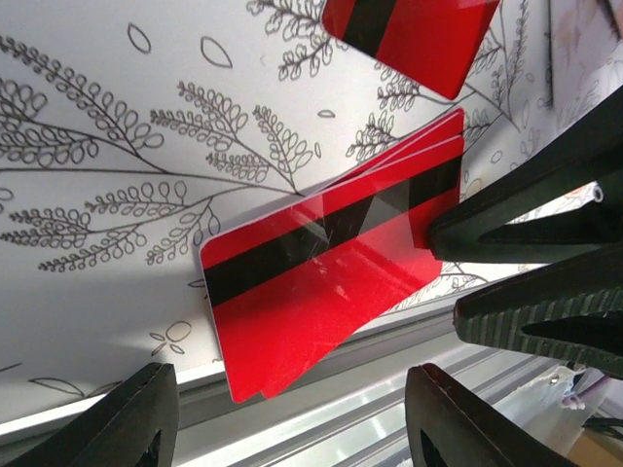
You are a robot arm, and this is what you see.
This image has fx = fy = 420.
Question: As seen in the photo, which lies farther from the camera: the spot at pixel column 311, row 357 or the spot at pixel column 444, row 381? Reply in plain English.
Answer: Probably the spot at pixel column 311, row 357.

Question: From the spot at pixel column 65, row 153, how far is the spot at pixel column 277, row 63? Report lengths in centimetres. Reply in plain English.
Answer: roughly 4.1 cm

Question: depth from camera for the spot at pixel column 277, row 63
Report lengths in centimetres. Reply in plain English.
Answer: About 7.9 cm.

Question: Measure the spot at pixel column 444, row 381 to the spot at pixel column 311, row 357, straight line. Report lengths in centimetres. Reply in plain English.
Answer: Somewhere around 5.4 cm.

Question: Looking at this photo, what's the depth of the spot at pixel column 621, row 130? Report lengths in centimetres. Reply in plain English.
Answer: 11.2 cm or so.

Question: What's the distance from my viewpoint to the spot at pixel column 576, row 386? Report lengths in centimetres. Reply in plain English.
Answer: Around 43.1 cm.

